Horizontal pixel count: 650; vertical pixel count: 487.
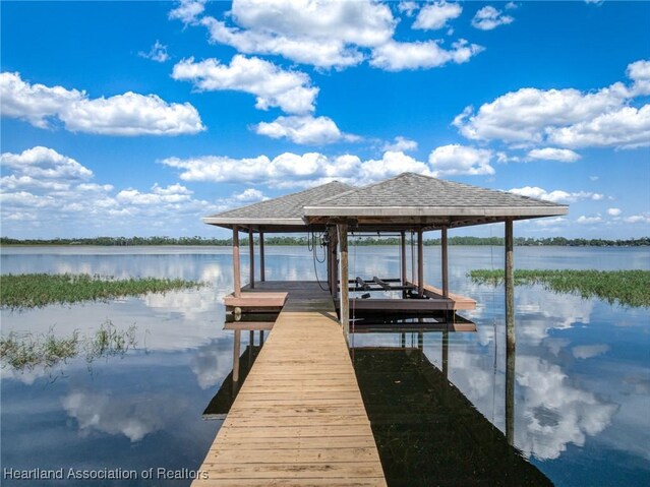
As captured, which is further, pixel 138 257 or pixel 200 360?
pixel 138 257

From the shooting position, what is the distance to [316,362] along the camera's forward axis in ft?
21.2

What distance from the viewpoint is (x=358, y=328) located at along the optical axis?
1257 cm

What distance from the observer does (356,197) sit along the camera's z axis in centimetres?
899

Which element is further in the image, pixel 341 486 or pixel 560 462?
pixel 560 462

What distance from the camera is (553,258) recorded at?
2132 inches

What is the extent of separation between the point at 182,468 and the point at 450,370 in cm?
523

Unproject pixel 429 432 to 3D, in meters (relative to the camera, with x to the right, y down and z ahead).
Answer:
(1.31, 2.37, 5.80)

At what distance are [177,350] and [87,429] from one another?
413cm

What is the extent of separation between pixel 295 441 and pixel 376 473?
0.83 meters

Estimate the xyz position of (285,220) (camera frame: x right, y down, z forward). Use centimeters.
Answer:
(-109, -64, 1277)

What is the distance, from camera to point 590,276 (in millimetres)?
24173

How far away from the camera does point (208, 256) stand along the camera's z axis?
62.2m

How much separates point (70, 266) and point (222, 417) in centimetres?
3615

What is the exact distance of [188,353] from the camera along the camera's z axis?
10.0 meters

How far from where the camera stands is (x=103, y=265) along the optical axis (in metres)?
39.4

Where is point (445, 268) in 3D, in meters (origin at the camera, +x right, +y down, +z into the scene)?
(3.53, 0.75, 13.66)

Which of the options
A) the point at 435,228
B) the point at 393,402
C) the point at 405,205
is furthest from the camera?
the point at 435,228

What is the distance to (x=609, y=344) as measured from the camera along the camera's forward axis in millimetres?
10641

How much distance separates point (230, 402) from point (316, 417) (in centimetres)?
312

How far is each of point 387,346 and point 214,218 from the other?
576cm

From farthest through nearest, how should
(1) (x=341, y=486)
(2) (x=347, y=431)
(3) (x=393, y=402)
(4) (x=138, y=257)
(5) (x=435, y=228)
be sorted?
(4) (x=138, y=257), (5) (x=435, y=228), (3) (x=393, y=402), (2) (x=347, y=431), (1) (x=341, y=486)

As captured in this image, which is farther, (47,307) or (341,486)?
(47,307)
